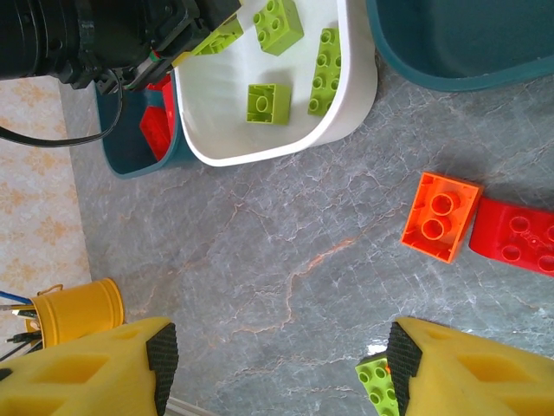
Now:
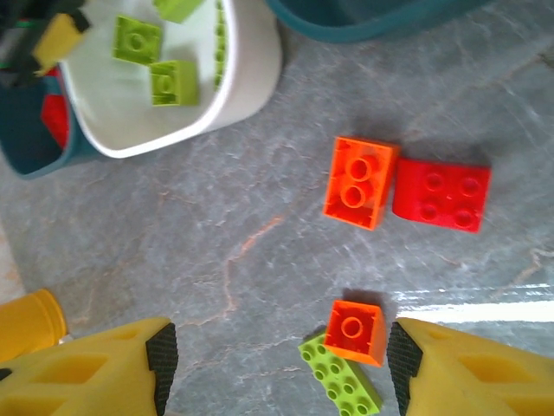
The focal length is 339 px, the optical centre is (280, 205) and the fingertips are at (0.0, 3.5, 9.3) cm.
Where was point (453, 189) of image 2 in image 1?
[538, 233]
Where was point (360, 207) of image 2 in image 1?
[437, 240]
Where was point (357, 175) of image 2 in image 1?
[438, 209]
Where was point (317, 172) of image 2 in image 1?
[394, 201]
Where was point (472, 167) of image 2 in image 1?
out of view
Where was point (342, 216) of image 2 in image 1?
[419, 246]
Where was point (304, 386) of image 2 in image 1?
[354, 407]
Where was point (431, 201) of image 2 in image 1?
[515, 242]
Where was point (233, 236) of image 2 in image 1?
[301, 252]
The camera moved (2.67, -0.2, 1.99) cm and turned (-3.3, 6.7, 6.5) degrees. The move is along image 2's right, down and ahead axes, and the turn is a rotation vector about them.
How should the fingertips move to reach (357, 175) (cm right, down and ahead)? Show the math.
Same point in image 1: (438, 209)
Lens distortion: small
Without the rotation = (438, 209) rotated by (3.3, -6.7, -6.5) degrees = (391, 175)
Parallax in x = 391 - 357 = 34 px
Pixels from centre = 391 - 280 = 111 px
Depth = (focal length * move right - pixels from centre * move ahead) / parallax = (339 * 2.67 - 111 * 1.99) / 34 = (905.13 - 220.89) / 34 = 684.24 / 34 = 20.1 cm
Right of the camera = (x - centre x) * depth / focal length = (357 - 280) * 20.1 / 339 = 4.6 cm
Down from the camera = (y - centre y) * depth / focal length = (175 - 205) * 20.1 / 339 = -1.8 cm
Offset = (right, down, depth) - fingertips = (4.6, -1.8, 20.1) - (0.0, 3.5, 9.3) = (4.6, -5.3, 10.8) cm
Between the fingers? no
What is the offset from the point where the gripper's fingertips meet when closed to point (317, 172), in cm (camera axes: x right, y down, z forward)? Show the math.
Same point in image 1: (394, 201)
Lens distortion: small
Without the rotation = (394, 201) rotated by (3.3, -6.7, -6.5) degrees = (350, 172)
Parallax in x = 350 - 317 = 33 px
Pixels from centre = 350 - 280 = 70 px
Depth = (focal length * move right - pixels from centre * move ahead) / parallax = (339 * 2.67 - 70 * 1.99) / 33 = (905.13 - 139.3) / 33 = 765.83 / 33 = 23.2 cm
Right of the camera = (x - centre x) * depth / focal length = (317 - 280) * 23.2 / 339 = 2.5 cm
Down from the camera = (y - centre y) * depth / focal length = (172 - 205) * 23.2 / 339 = -2.3 cm
Offset = (right, down, depth) - fingertips = (2.5, -2.3, 23.2) - (0.0, 3.5, 9.3) = (2.5, -5.8, 13.9) cm
Between the fingers? no
